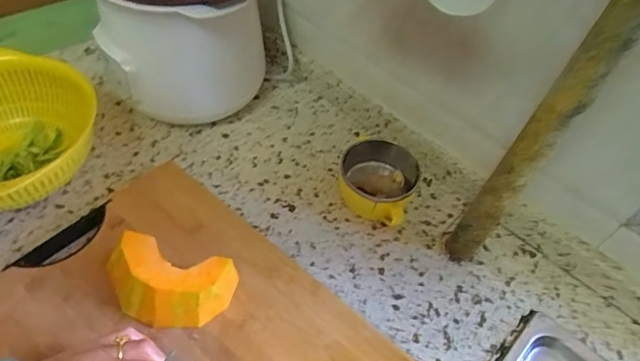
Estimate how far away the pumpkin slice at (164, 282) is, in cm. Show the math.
Opposite edges: (107, 264), (231, 299)
Actual span: about 12.3 cm
Apparent span = sqrt((231 - 107)^2 + (299 - 264)^2) = 129 px
Focal length: about 460 px
Depth = focal length * actual span / apparent span = 460 * 12.3 / 129 = 43.9 cm
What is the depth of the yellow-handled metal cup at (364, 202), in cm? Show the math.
Opposite edges: (340, 162), (416, 187)
Actual span: about 10.1 cm
Apparent span = sqrt((416 - 340)^2 + (187 - 162)^2) = 80 px
Depth = focal length * actual span / apparent span = 460 * 10.1 / 80 = 58.1 cm
